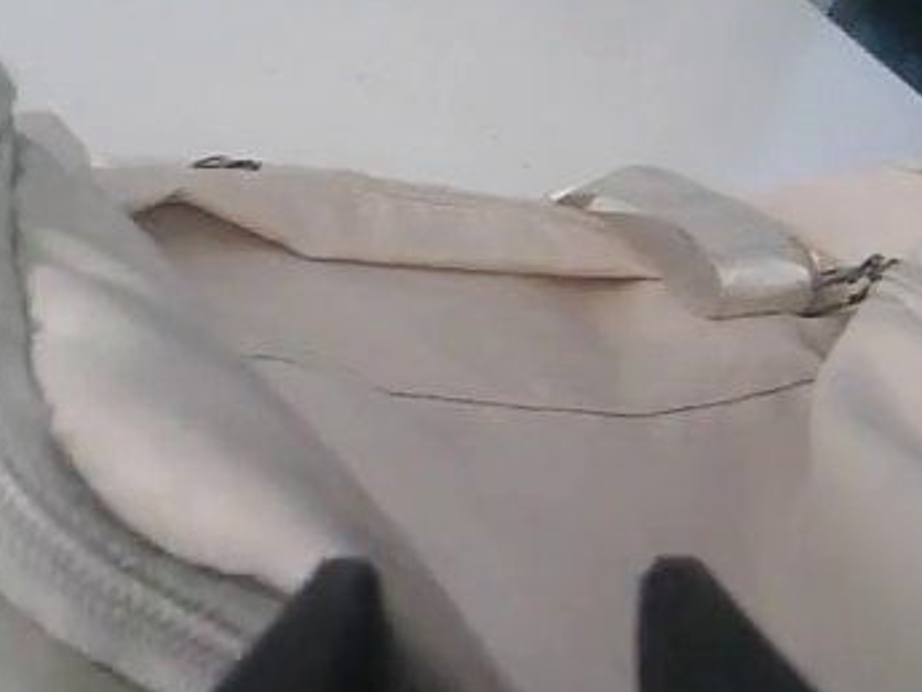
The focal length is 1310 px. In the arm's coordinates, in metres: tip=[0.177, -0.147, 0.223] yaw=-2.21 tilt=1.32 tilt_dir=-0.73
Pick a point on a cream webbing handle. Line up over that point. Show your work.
Cream webbing handle: at (725, 260)
Where the gripper would land: below the picture
Offset right in the picture ~ 0.108 m
Offset up in the picture ~ 0.256 m
Picture right, in the arm's axes = (cos(yaw), sin(yaw)) = (cos(-2.21), sin(-2.21)) = (-0.597, -0.803)
Picture up, in the arm's axes = (-sin(yaw), cos(yaw)) = (0.803, -0.597)
Move = offset right * picture right + offset up * picture up = 0.108 * (-0.597, -0.803) + 0.256 * (0.803, -0.597) = (0.141, -0.240) m
Goal = tip + move = (0.177, -0.147) + (0.141, -0.240) = (0.318, -0.387) m
Distance to move = sqrt(0.141**2 + (-0.240)**2) = 0.278 m
Lined up before moving (within 0.02 m)? 0.278 >= 0.02, so no
